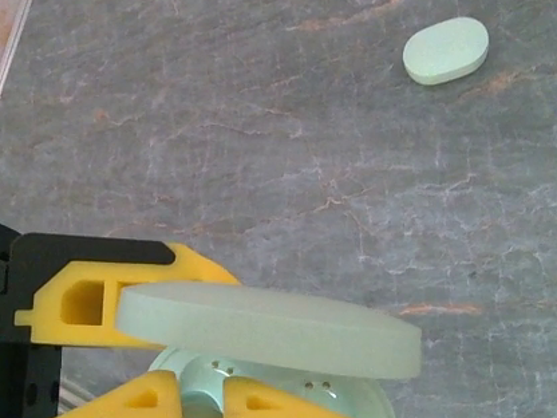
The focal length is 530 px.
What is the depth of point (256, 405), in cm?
8.1
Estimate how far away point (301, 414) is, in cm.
7.5
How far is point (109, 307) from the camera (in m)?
0.125
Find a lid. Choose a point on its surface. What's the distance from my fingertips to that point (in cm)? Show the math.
Where the fingertips would meet: pixel (208, 400), depth: about 9.3 cm
Lid: pixel (241, 322), depth: about 8.8 cm
Forward = object depth - fingertip depth = 8.8 - 9.3 = -0.5 cm
Right of the fingertips: about 0.6 cm
Down from the fingertips: about -1.5 cm
Total distance = sqrt(forward^2 + right^2 + down^2) = sqrt((-0.5)^2 + 0.6^2 + (-1.5)^2) = 1.7 cm
